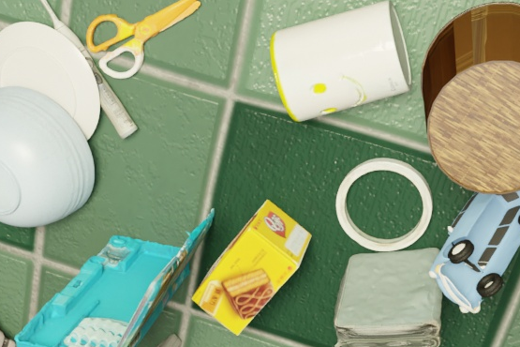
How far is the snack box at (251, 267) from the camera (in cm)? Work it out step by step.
Edges: (293, 219), (212, 316)
Real size ≈ 12.7 cm
Size in pixels = √((293 − 212)² + (316 − 219)²) = 126 px
Focal length ≈ 860 px
Distance from the camera = focal length × real size ÷ size in pixels = 860 × 12.7 ÷ 126 = 86.7 cm
